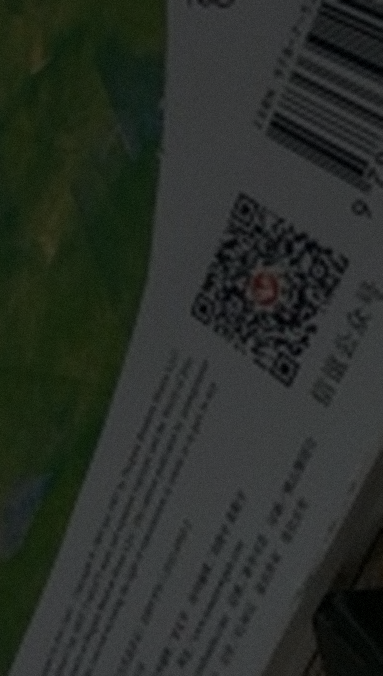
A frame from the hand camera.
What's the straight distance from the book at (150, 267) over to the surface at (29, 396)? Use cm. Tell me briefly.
Straight line: 2.3 centimeters.
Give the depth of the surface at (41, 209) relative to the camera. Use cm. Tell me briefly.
9.5 centimeters.
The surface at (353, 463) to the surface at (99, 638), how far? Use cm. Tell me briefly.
The distance is about 3.9 centimeters.
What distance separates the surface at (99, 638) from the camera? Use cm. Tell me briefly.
Approximately 9.6 centimeters.
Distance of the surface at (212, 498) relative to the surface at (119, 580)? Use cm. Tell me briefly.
My estimate is 1.7 centimeters.
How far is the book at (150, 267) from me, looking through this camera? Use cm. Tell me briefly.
I'd estimate 8.6 centimeters.
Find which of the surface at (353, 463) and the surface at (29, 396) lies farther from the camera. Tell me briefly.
The surface at (29, 396).
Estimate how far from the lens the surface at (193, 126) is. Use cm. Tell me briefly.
That's 8.1 centimeters.
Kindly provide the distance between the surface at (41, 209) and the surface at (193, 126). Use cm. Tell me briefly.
roughly 2.3 centimeters
